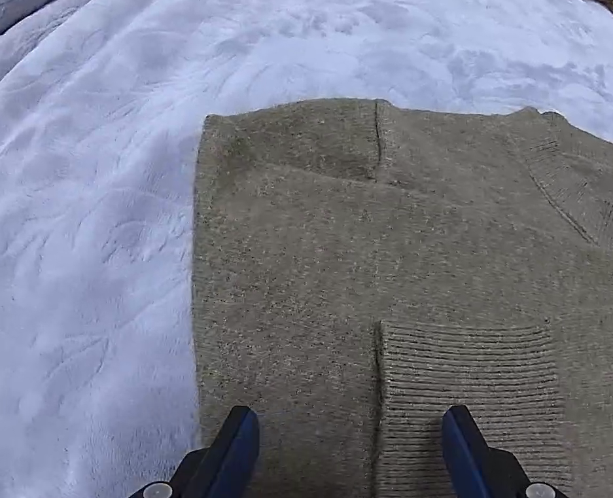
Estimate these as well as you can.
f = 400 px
1. distance from camera to the surface at [593, 324]? Round it.
Maybe 6 in.
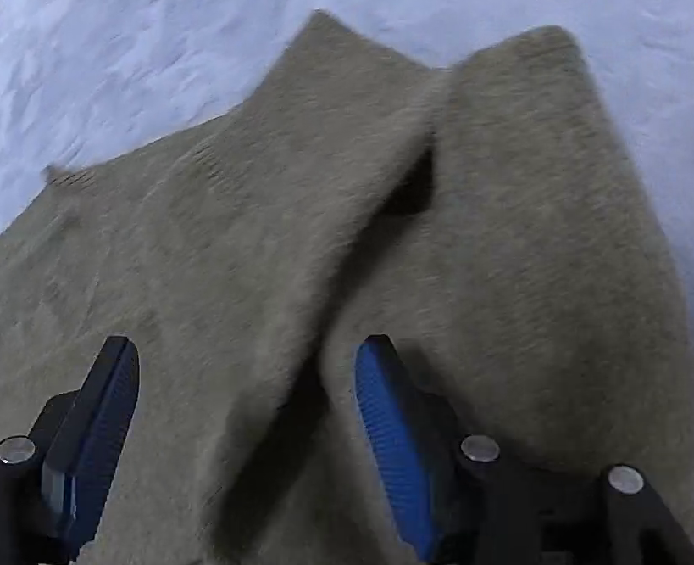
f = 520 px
2. distance from camera to the surface at [287, 52]? Round it.
Maybe 7 in.
